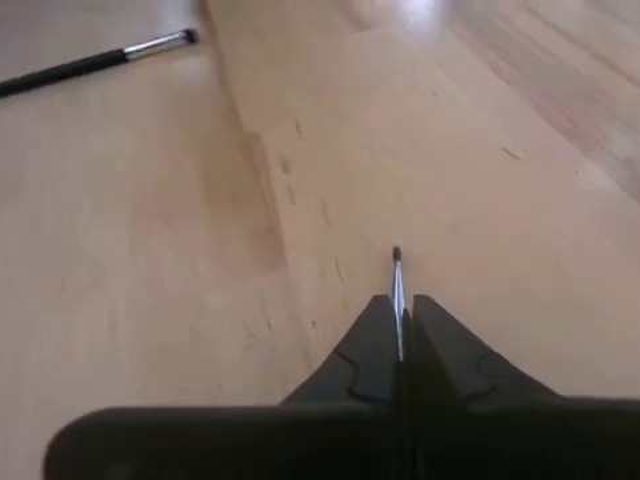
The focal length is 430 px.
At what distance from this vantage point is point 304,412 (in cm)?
3.5

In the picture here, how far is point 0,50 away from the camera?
0.250 m

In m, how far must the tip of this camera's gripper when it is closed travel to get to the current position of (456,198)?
0.053

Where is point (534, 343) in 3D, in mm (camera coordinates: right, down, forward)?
(54, 26, 105)

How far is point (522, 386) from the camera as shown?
61mm

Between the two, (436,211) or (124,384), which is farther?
(436,211)

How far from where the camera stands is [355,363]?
7.0 centimetres

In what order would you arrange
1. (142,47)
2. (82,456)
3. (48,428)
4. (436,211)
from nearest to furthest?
(82,456) < (48,428) < (436,211) < (142,47)

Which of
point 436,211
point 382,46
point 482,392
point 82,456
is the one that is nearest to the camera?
point 82,456

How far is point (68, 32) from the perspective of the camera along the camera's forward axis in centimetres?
25.7

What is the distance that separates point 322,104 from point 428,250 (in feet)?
0.287

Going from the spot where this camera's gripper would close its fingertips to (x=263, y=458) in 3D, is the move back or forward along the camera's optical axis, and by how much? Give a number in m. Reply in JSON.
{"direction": "back", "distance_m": 0.072}

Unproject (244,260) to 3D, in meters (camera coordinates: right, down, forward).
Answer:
(-0.023, 0.006, 0.137)

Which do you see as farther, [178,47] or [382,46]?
[178,47]

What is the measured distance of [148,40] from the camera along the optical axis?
239 mm

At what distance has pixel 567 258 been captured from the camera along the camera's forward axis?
11.9 centimetres

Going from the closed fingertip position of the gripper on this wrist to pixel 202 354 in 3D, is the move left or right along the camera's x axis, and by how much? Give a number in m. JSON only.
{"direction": "left", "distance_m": 0.051}

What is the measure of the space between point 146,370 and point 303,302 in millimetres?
45

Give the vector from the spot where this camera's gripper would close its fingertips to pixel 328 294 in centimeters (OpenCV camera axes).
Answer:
(-1.7, -0.3, 1.7)

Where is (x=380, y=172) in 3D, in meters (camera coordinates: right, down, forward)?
(0.022, -0.024, 0.153)

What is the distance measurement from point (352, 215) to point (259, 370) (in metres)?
0.058

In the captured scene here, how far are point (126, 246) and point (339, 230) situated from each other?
71mm

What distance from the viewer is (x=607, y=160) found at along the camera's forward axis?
0.139 meters

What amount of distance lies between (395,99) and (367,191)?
0.055m

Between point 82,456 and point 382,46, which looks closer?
point 82,456

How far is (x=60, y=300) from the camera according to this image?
139 millimetres

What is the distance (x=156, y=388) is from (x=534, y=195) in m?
0.125
